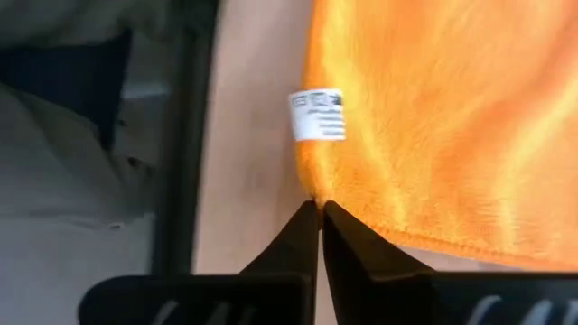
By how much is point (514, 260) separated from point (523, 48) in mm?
93

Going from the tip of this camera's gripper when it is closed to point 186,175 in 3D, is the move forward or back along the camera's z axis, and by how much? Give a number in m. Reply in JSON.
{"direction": "forward", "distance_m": 0.021}

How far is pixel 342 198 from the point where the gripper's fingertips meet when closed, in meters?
0.015

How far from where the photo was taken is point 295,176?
0.129 metres

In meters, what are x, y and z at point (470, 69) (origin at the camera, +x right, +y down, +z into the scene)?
(0.078, -0.042, 0.130)

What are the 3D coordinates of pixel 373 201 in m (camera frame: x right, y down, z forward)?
(0.032, 0.016, 0.122)

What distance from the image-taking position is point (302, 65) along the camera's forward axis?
13.0cm

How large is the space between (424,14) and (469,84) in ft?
0.121

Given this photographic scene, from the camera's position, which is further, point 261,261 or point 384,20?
point 384,20

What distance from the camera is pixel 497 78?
0.129 metres

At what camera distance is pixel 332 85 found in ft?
0.408

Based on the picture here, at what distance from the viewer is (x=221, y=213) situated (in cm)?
13.1

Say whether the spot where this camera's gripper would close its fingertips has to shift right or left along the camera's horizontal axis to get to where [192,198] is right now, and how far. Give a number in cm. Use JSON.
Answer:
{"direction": "left", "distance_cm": 5.7}

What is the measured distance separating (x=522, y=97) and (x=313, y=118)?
94 mm

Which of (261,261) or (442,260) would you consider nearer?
(261,261)

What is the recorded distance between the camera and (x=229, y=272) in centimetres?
13.0

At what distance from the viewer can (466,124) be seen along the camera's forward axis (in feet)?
0.420

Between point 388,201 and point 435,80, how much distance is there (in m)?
0.058

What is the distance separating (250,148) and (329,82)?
0.044m

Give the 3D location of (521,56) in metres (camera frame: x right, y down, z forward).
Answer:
(0.100, -0.048, 0.129)

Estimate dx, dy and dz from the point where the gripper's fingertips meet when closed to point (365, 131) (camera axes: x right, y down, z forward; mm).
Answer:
(19, -32, 17)

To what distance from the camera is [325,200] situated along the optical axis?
4.50 inches

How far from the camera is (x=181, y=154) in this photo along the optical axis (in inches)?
5.11

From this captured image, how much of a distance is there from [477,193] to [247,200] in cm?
9.9

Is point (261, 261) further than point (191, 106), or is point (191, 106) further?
point (191, 106)
